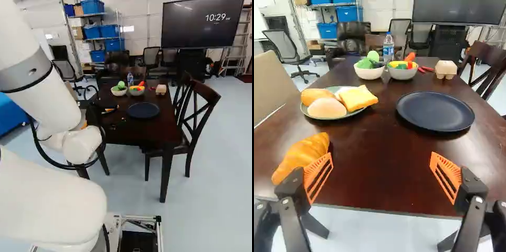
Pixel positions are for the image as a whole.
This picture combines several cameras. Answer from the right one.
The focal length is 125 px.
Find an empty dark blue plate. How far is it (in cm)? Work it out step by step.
Position in the image: (435, 111)
Opposite edges: (398, 100), (471, 124)
Apparent span = √((471 - 398)² + (124 - 100)²) = 77 px
Actual span ≈ 25.1 cm
Distance from the camera = focal length · actual span / apparent span = 125 · 25.1 / 77 = 40.7 cm
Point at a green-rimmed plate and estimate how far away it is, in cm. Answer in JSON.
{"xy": [334, 117], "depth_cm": 39.0}
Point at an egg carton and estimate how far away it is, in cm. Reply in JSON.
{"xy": [445, 68], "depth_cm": 66.2}
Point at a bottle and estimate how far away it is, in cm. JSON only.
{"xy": [388, 47], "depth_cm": 70.0}
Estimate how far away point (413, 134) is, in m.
0.359
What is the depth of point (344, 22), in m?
2.380
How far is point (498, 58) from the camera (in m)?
0.606
